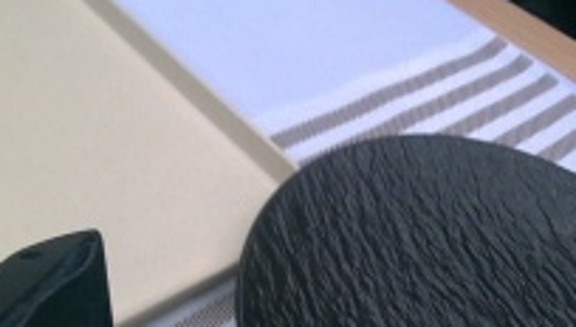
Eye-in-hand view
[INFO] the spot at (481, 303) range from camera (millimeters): 249
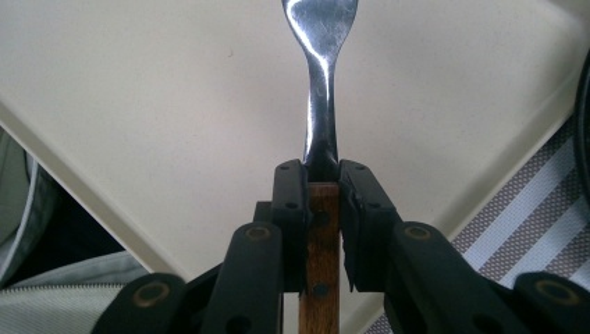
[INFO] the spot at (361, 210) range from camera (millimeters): 78
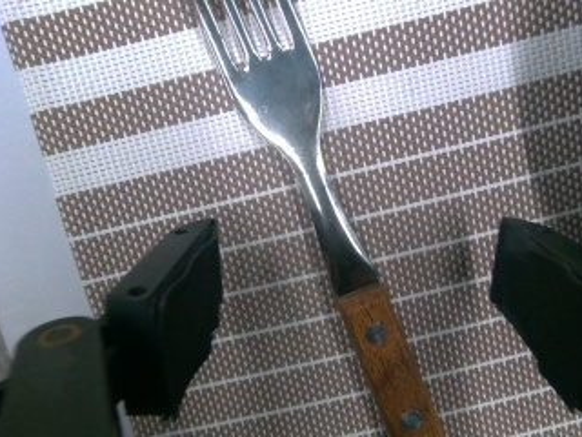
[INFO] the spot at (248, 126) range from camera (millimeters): 107
